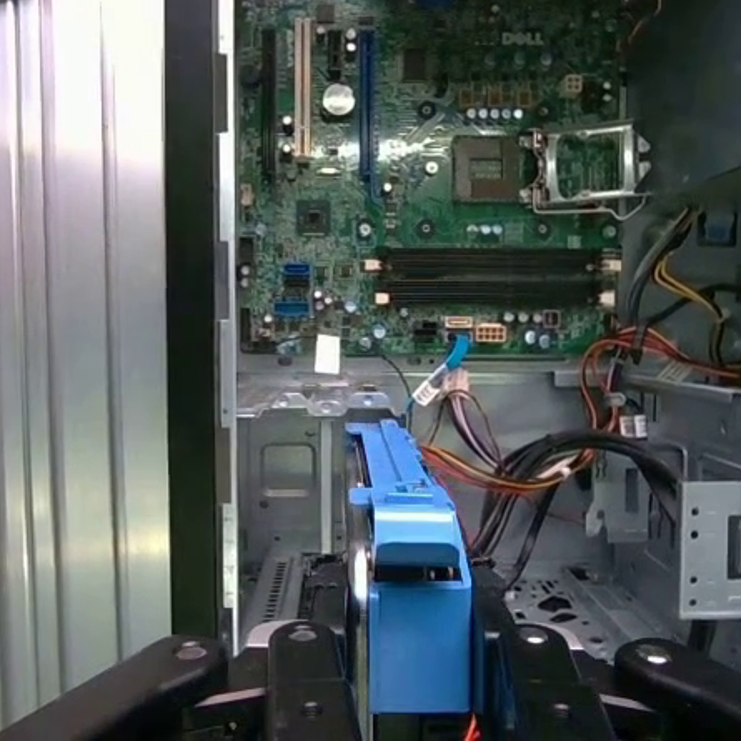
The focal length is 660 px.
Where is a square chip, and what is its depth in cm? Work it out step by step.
Location: (485, 170)
Endpoints: (453, 169), (520, 169)
Size in the image = 520 − 453 = 67 px
Actual size ≈ 4.3 cm
Distance from the camera = focal length × actual size ÷ size in the image = 660 × 4.3 ÷ 67 = 42.4 cm
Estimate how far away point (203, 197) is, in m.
0.266
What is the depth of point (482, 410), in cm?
44.2
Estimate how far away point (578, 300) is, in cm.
42.8
